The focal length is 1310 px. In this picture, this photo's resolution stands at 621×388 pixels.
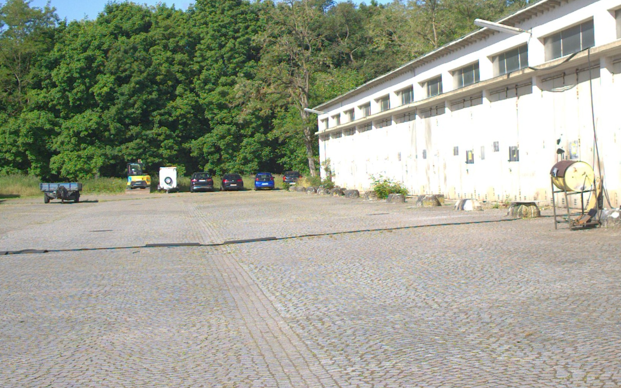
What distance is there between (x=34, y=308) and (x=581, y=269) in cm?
708

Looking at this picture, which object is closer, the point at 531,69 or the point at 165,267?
the point at 165,267

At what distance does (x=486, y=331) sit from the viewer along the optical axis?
38.4 ft

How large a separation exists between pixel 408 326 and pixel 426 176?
44659mm

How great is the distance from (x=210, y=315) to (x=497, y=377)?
5503mm

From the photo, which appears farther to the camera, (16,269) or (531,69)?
(531,69)

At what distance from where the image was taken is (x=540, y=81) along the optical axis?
38520 millimetres

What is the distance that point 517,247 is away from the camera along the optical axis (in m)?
22.1

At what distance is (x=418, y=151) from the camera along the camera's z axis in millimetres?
58738

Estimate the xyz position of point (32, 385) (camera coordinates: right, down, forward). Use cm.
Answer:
(-200, 137, 941)

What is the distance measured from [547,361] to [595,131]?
24.7 m

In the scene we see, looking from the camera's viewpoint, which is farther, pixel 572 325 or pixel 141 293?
pixel 141 293

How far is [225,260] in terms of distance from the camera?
79.4 feet

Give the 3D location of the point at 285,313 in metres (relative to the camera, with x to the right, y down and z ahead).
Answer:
(-0.28, 1.30, 14.28)

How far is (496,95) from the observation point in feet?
142

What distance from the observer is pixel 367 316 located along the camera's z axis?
1345cm

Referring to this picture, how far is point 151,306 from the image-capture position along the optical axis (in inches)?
599

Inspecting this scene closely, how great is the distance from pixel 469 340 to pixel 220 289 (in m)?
6.74

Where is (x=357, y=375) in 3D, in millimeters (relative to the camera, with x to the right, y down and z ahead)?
(347, 1336, 9676)

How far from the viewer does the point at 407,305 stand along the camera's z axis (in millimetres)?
14373

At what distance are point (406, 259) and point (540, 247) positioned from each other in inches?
90.1

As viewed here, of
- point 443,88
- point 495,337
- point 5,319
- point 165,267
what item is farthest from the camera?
point 443,88

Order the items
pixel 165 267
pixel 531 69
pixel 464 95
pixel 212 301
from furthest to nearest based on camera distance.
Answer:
pixel 464 95 > pixel 531 69 > pixel 165 267 > pixel 212 301
